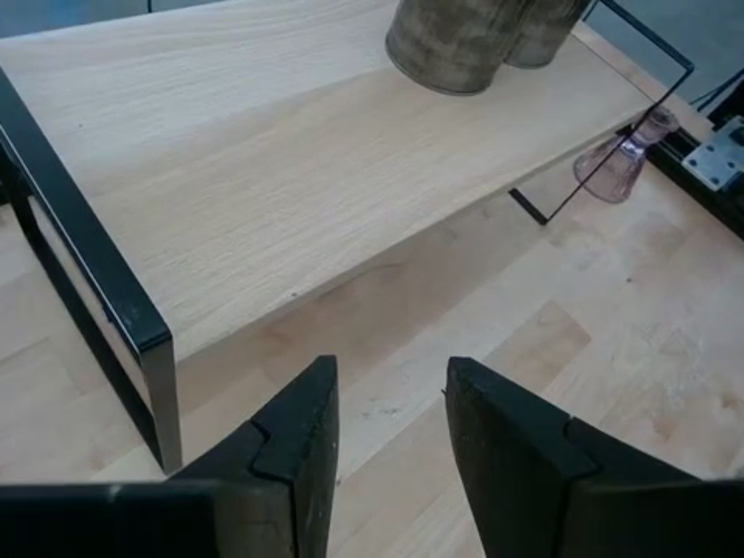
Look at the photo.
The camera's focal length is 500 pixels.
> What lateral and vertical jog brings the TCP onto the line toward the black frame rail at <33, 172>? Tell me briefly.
The move is 4.7 inches left and 1.3 inches up.
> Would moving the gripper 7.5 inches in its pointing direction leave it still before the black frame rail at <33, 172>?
no
